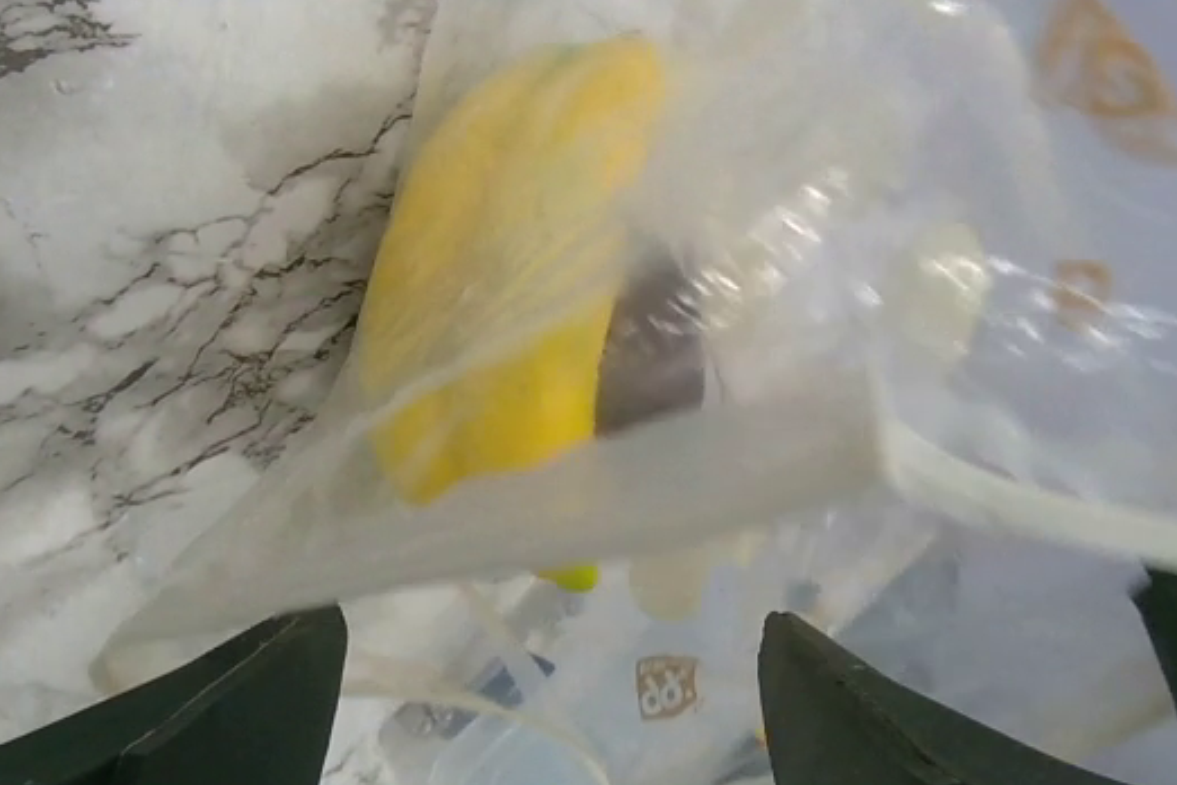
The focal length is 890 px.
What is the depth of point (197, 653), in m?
0.240
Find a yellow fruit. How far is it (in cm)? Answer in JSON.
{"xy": [501, 219], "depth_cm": 22.1}
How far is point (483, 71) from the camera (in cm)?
27.2
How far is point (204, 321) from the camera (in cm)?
22.8
